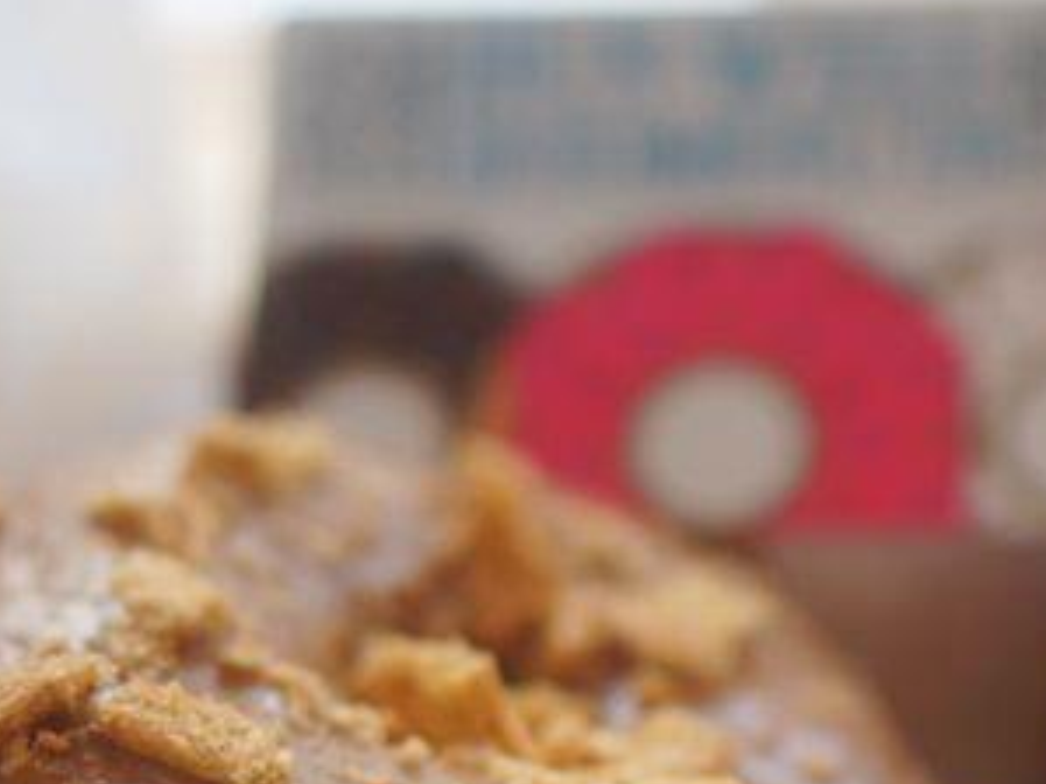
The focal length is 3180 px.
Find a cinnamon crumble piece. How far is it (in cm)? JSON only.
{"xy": [655, 624], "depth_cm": 30.5}
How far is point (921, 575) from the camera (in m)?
0.371
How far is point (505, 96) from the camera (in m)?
0.375
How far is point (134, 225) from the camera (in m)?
0.378
